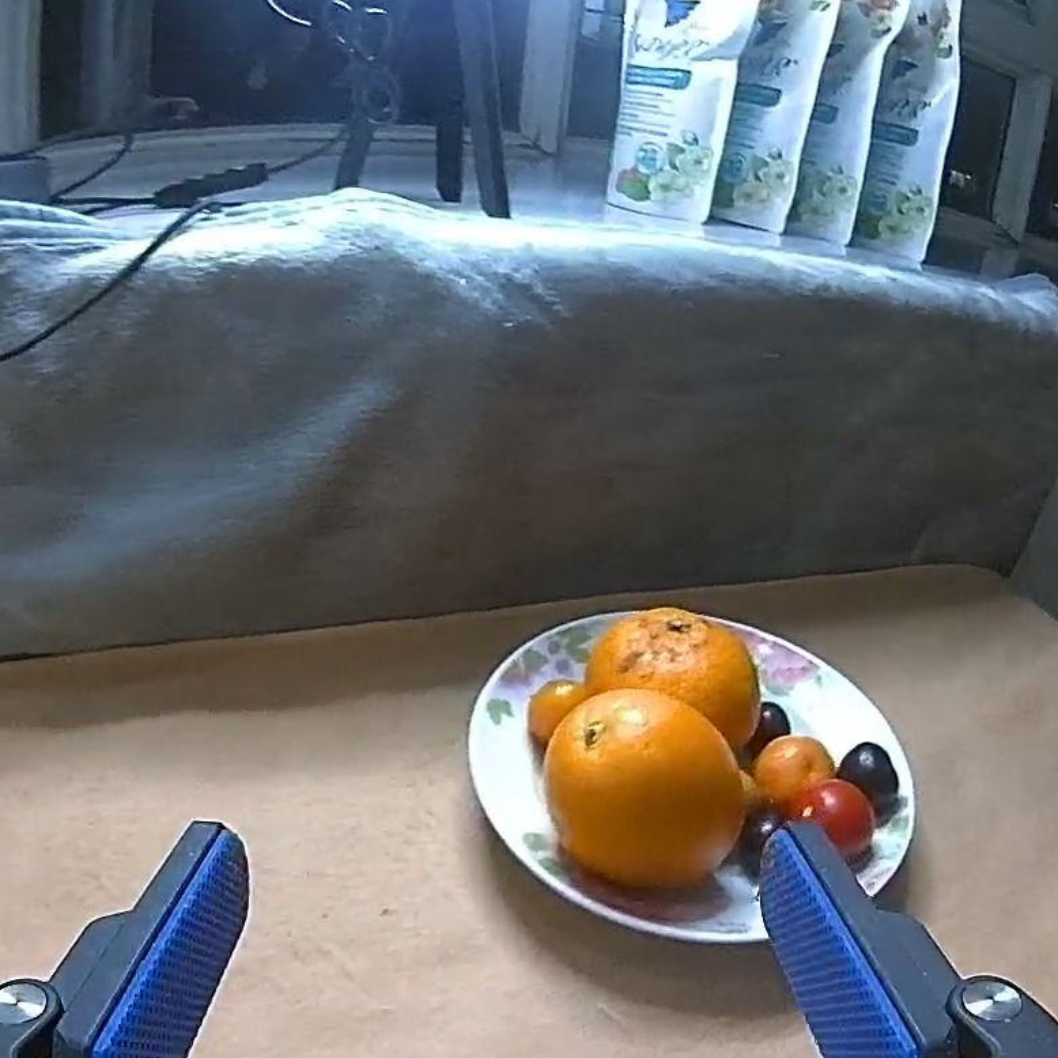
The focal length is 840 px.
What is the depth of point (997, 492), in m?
0.459
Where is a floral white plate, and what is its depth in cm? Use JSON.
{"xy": [721, 913], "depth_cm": 26.5}
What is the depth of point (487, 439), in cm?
33.9
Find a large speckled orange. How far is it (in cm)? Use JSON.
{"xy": [683, 656], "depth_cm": 31.4}
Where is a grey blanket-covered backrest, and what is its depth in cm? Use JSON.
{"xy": [351, 404], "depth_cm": 31.4}
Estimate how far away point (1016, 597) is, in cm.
47.7
